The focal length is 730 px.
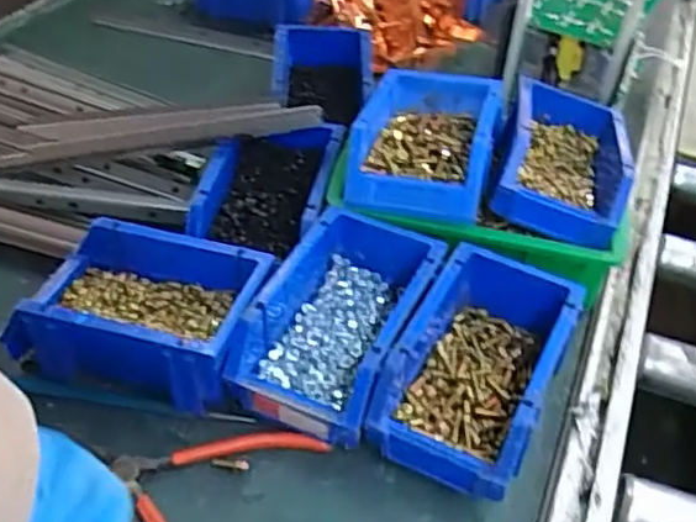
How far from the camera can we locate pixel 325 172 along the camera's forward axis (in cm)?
61.2

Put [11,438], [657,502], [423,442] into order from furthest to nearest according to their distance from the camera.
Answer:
[657,502], [423,442], [11,438]

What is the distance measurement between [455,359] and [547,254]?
11.3 centimetres

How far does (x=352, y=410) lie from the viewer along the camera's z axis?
467mm

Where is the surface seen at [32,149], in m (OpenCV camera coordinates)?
(-0.280, -0.100, 0.688)

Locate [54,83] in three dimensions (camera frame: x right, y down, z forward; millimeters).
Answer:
(-300, -185, 789)

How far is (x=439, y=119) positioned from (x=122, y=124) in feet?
0.98

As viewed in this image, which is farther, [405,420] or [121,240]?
[121,240]

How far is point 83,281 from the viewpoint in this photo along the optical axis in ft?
1.85

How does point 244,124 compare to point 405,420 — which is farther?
point 244,124

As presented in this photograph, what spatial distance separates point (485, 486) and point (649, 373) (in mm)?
235

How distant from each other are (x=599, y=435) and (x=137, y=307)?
0.36 meters

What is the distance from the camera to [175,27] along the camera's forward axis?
0.93 m

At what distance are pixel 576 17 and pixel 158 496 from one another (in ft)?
1.86

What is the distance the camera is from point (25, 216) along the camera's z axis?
63.3cm

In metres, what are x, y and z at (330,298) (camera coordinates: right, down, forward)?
(-0.013, 0.029, 0.580)

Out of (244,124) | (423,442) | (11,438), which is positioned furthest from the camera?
(244,124)

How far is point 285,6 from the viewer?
935 mm

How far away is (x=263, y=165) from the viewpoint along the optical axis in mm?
659

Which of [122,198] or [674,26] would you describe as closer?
[122,198]

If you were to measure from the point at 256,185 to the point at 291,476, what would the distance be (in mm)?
265

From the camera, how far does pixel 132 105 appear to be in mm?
753

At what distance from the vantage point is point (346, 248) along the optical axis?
58.9cm
